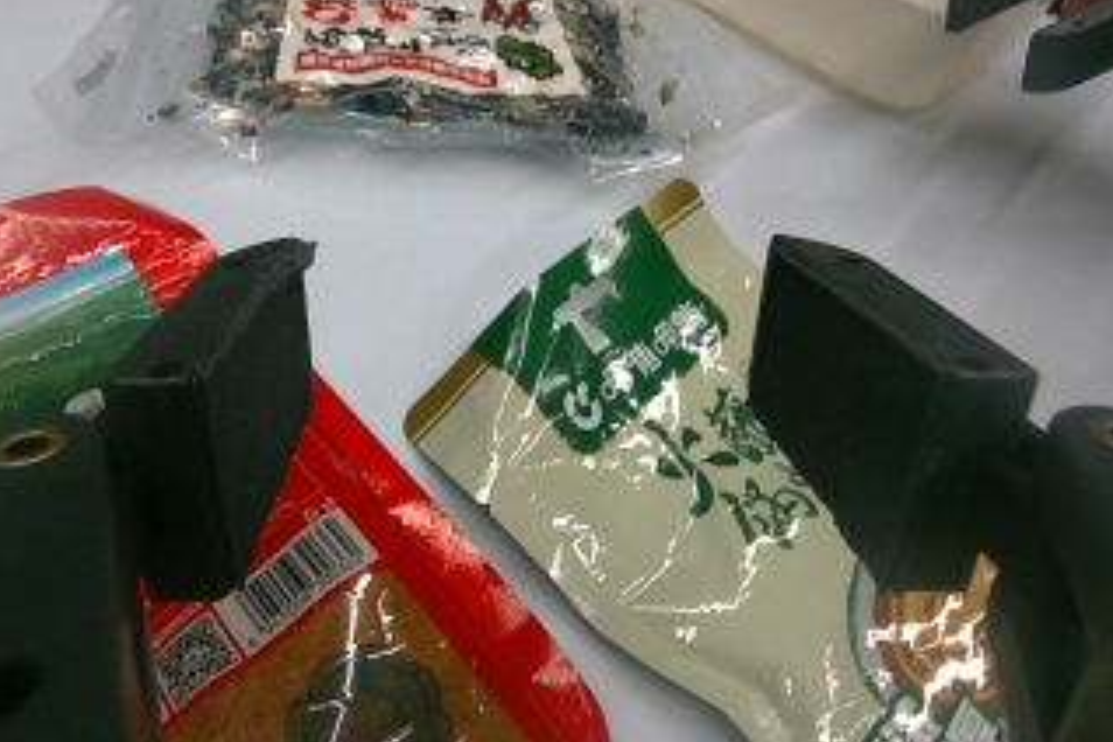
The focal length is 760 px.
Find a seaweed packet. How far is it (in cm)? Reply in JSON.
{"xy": [278, 29], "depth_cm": 30.1}
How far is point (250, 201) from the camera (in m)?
0.253
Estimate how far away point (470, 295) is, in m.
0.240
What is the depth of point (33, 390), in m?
0.188
